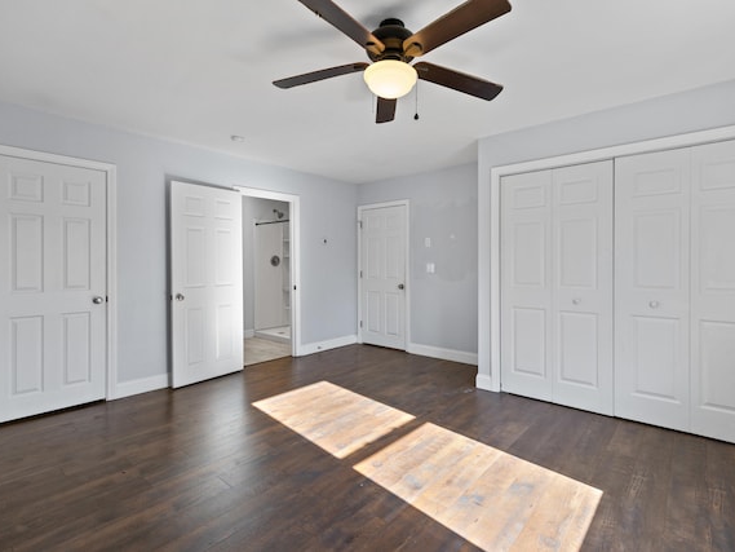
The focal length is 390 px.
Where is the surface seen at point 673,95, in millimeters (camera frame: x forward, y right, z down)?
(2808, 2224, -1313)

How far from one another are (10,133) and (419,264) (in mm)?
4214

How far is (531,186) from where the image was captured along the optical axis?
348 cm

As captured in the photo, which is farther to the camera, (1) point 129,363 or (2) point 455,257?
(2) point 455,257

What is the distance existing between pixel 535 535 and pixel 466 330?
3.14 meters

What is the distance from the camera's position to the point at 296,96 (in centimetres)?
289

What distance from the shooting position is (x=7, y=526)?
189 centimetres

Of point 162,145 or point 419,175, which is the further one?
point 419,175

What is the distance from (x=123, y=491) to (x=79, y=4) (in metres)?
2.49

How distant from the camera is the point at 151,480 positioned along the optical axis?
227 centimetres

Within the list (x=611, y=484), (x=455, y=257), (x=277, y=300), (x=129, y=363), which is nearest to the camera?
(x=611, y=484)

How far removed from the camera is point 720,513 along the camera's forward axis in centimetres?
190

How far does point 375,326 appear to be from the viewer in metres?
5.82

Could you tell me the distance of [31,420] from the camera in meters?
3.15

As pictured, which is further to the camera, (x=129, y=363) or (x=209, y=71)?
(x=129, y=363)

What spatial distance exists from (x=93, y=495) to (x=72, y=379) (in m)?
1.66

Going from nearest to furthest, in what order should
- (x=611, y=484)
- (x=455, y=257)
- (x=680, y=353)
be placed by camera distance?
(x=611, y=484) < (x=680, y=353) < (x=455, y=257)

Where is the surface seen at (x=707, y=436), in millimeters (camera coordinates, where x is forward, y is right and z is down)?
(2708, 2383, 1123)

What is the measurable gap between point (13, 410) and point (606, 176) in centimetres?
501

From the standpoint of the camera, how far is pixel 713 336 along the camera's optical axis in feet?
8.83

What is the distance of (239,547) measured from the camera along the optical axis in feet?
5.66

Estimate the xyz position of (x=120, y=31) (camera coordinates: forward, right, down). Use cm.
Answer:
(212, -132, -130)

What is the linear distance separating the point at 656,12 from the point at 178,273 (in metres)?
4.11
